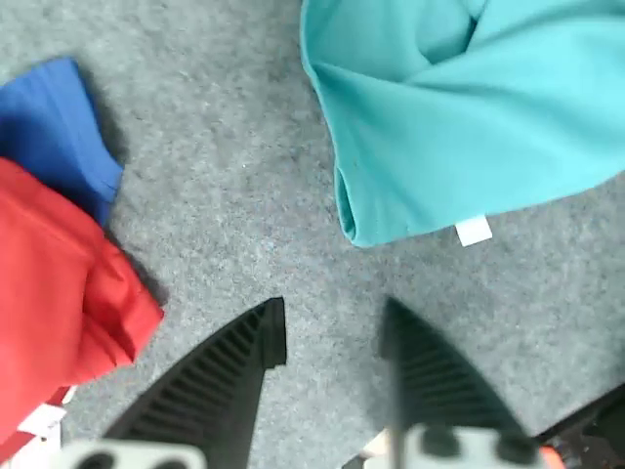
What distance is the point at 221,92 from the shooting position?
8.47 inches

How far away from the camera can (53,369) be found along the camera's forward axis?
0.19 meters

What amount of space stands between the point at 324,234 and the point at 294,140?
0.05m

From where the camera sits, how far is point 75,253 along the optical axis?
19.5 cm

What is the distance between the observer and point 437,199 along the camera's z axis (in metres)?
0.20

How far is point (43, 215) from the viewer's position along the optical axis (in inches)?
7.35

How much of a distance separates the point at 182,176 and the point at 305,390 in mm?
136

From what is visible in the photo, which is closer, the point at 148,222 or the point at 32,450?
the point at 148,222

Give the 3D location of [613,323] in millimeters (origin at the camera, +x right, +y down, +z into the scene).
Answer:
(159, 46, 232)

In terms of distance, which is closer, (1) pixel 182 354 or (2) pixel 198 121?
(2) pixel 198 121

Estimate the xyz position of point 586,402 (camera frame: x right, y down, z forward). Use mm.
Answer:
(152, 92, 243)

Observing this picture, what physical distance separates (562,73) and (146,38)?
0.19m

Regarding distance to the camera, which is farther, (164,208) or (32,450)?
(32,450)

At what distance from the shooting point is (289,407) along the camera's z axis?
0.25m

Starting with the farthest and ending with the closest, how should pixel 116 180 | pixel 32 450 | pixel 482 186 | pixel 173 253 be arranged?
pixel 32 450 → pixel 173 253 → pixel 116 180 → pixel 482 186

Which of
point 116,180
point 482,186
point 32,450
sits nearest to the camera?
point 482,186

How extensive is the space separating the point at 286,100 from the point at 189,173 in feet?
0.20

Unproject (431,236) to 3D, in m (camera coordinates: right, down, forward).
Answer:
(0.062, 0.001, 0.227)

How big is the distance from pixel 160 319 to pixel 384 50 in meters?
0.17

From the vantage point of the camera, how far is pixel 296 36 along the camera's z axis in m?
0.21

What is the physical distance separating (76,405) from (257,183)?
174 mm

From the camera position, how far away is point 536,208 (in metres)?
0.22

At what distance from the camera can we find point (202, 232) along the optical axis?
23.3 centimetres
